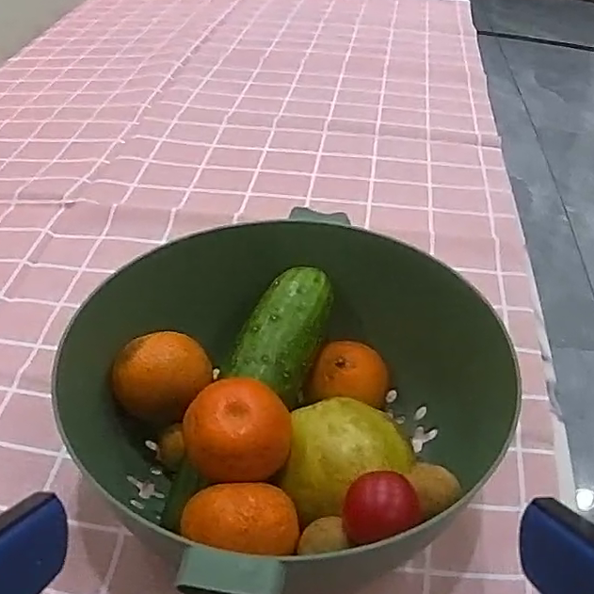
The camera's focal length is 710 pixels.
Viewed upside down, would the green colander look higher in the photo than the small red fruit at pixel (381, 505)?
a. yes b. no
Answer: b.
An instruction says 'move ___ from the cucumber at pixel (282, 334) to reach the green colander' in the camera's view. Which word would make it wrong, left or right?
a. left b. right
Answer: a.
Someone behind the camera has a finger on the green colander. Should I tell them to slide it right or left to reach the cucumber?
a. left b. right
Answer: a.
